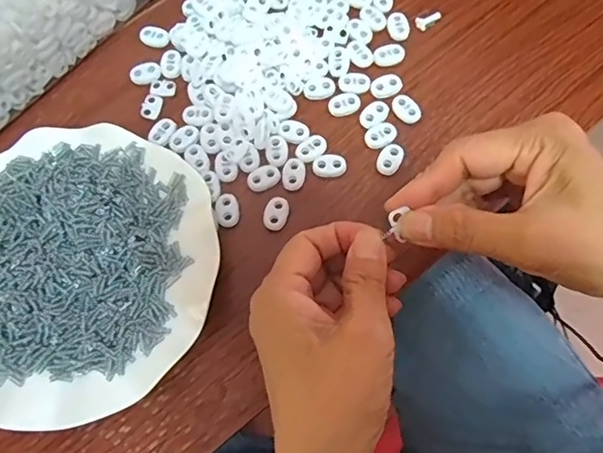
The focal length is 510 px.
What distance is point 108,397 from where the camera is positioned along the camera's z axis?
0.291 m

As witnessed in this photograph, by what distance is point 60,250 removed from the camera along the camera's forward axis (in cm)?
32.0

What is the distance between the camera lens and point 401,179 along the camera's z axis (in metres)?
0.350

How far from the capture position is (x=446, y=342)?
0.429 m

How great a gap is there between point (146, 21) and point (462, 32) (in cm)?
23.9

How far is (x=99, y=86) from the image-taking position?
1.252ft

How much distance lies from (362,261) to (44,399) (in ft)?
0.654

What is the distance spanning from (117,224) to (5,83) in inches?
5.10

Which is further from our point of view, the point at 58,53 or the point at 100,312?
the point at 58,53

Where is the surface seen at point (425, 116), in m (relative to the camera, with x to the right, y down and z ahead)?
(0.087, -0.077, 0.361)

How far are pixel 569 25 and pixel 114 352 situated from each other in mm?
389

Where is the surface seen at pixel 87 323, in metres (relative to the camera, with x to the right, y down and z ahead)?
(-0.128, 0.058, 0.308)

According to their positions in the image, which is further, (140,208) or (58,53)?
(58,53)

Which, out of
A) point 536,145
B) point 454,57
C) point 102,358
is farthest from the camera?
point 454,57

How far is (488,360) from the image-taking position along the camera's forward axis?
409mm

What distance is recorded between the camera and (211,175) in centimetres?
35.0

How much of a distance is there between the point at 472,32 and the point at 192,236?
0.254 metres

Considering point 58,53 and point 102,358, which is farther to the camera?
point 58,53

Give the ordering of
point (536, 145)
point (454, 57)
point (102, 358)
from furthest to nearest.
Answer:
point (454, 57) → point (102, 358) → point (536, 145)

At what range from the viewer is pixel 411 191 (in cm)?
25.6

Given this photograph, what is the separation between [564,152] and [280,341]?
0.150 metres

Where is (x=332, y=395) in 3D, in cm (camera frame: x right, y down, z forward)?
(1.3, 7.1, 21.6)

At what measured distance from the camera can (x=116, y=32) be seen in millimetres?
395
